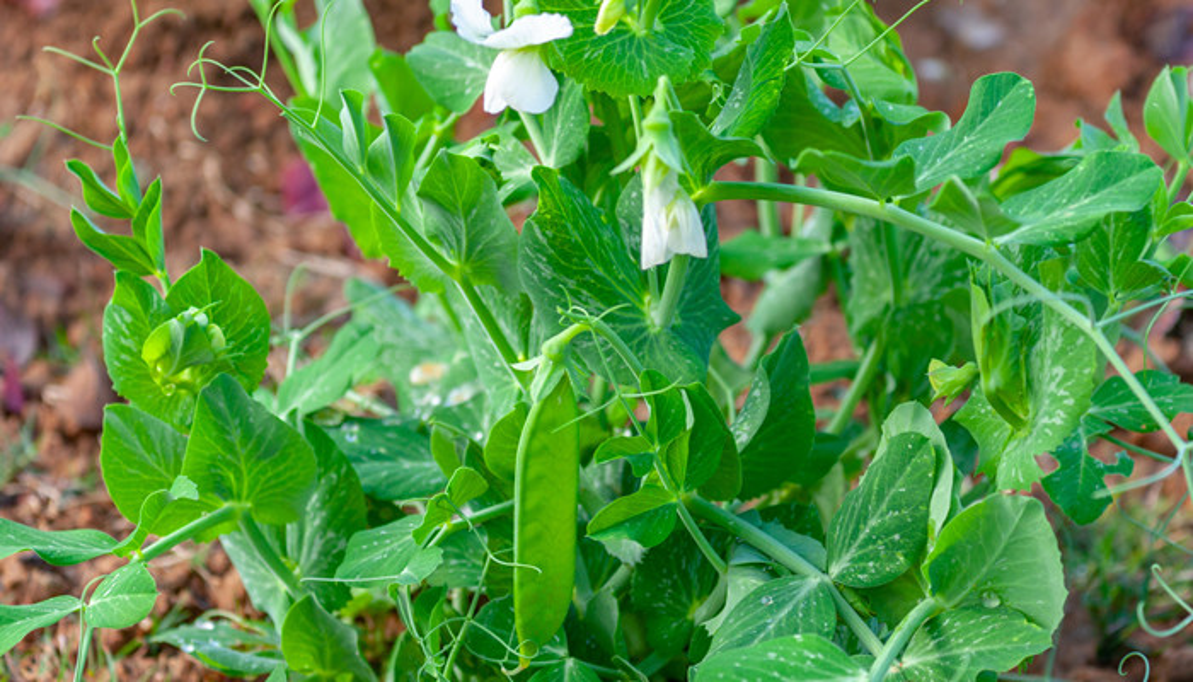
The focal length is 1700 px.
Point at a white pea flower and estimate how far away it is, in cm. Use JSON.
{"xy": [668, 217], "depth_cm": 41.1}
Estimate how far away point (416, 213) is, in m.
0.472
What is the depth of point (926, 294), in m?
0.546
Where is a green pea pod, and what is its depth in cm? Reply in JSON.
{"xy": [544, 519], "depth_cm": 44.9}
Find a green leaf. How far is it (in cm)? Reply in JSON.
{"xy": [1043, 396], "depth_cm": 45.7}
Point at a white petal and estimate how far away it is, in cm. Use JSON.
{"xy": [657, 217], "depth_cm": 41.0}
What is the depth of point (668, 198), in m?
0.409
